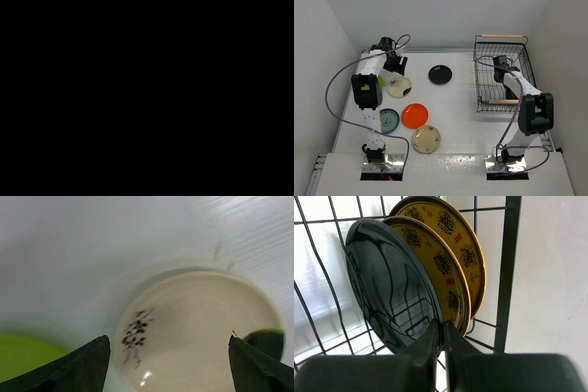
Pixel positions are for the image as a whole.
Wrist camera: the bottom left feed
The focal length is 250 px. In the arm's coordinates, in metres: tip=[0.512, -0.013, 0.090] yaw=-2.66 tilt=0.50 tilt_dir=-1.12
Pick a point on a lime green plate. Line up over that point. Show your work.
Lime green plate: pixel (9, 362)
Spot straight below the gripper: (169, 304)
Error right in the image: about -0.150 m
Error up in the image: about -0.054 m
Image right, in the arm's axes = (cos(yaw), sin(yaw)) = (cos(-2.66), sin(-2.66)) = (-0.886, -0.463)
Image up, in the arm's axes = (-sin(yaw), cos(yaw)) = (0.463, -0.886)
Move = error right * image right + error up * image up = -0.150 * (-0.886, -0.463) + (-0.054) * (0.463, -0.886) = (0.108, 0.117) m
Target = tip + move = (0.512, -0.013) + (0.108, 0.117) = (0.620, 0.104) m
Distance to move = sqrt(0.108^2 + 0.117^2) = 0.159 m
Already lined up (within 0.02 m)? 0.159 >= 0.02, so no
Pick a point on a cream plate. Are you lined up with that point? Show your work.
Cream plate: pixel (195, 339)
Spot straight below the gripper: (169, 304)
Error right in the image: about 0.023 m
Error up in the image: about -0.037 m
Image right, in the arm's axes = (cos(yaw), sin(yaw)) = (cos(-2.66), sin(-2.66)) = (-0.886, -0.463)
Image up, in the arm's axes = (-sin(yaw), cos(yaw)) = (0.463, -0.886)
Move = error right * image right + error up * image up = 0.023 * (-0.886, -0.463) + (-0.037) * (0.463, -0.886) = (-0.038, 0.022) m
Target = tip + move = (0.512, -0.013) + (-0.038, 0.022) = (0.474, 0.009) m
Distance to move = sqrt((-0.038)^2 + 0.022^2) = 0.044 m
Lined up (within 0.02 m)? 0.044 >= 0.02, so no
